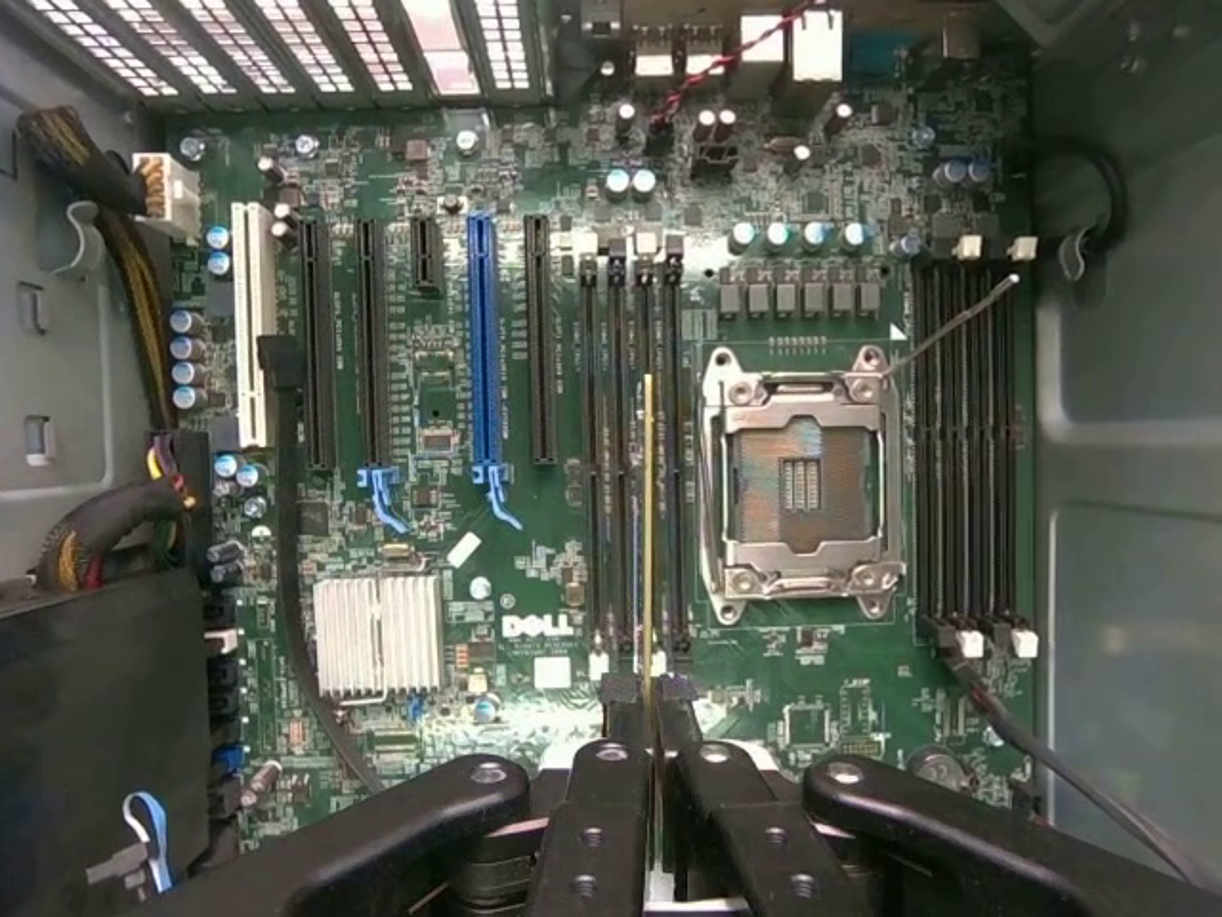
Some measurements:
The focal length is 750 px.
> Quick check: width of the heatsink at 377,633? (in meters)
0.044 meters
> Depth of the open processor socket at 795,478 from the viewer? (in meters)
0.282 meters
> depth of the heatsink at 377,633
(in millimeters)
276 millimeters
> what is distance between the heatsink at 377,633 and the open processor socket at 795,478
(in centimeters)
16.5 centimeters
